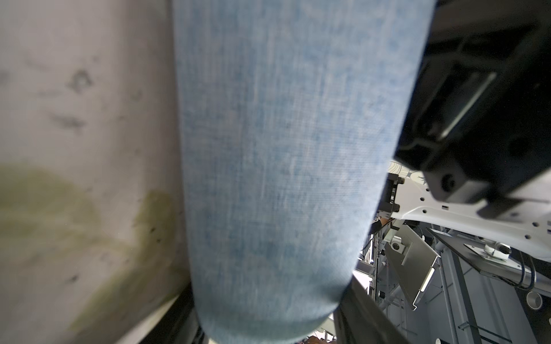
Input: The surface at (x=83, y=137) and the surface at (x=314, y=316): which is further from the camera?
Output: The surface at (x=314, y=316).
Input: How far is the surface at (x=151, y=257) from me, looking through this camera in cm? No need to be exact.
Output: Around 6 cm.
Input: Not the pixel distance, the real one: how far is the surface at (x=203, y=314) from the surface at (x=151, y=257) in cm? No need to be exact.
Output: Around 3 cm.
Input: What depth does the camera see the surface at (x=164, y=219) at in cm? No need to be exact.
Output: Around 6 cm.
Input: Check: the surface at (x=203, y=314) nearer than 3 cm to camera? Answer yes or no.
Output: No.
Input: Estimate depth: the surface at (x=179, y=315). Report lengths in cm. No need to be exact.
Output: Around 7 cm.
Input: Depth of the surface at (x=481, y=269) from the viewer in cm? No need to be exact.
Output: Around 54 cm.
